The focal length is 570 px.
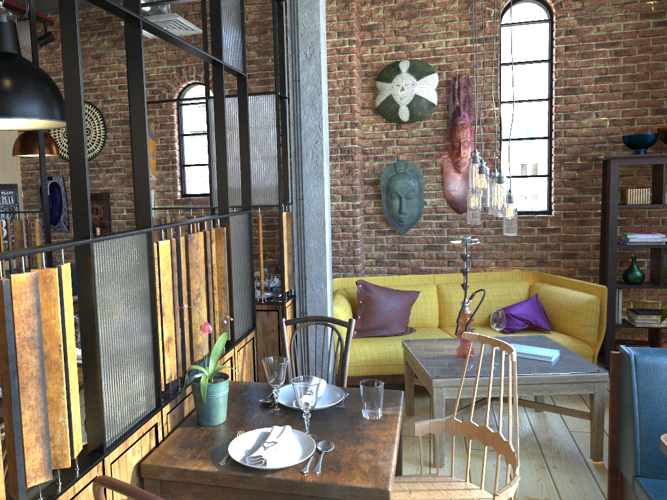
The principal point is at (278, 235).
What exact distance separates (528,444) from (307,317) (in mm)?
1640

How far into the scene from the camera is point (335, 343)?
397cm

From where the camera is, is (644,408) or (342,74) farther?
(342,74)

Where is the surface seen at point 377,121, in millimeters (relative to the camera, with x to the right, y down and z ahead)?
(847, -982, 4950)

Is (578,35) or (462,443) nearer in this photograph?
(462,443)

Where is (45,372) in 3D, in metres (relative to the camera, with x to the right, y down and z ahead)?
(-0.57, 0.33, 1.39)

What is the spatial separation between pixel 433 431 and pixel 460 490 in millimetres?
216

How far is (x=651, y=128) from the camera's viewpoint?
4422 millimetres

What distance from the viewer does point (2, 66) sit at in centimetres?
240

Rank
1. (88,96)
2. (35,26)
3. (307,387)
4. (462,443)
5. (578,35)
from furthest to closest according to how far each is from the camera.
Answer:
(88,96) → (578,35) → (35,26) → (462,443) → (307,387)

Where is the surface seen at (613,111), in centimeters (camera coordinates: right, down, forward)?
(261, -97, 448)

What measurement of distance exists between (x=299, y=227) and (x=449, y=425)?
1.77m

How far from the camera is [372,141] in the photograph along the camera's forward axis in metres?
4.98

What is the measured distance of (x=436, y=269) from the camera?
4.94 meters

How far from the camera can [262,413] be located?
2087mm

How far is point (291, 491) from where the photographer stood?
63.7 inches

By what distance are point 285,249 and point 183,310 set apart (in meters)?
1.55

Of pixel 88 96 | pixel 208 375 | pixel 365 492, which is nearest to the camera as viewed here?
pixel 365 492

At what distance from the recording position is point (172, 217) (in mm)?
5537

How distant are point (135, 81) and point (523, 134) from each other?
3.89 m

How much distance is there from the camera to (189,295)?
222 cm

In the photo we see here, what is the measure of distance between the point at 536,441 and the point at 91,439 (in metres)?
2.77

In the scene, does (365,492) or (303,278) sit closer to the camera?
(365,492)
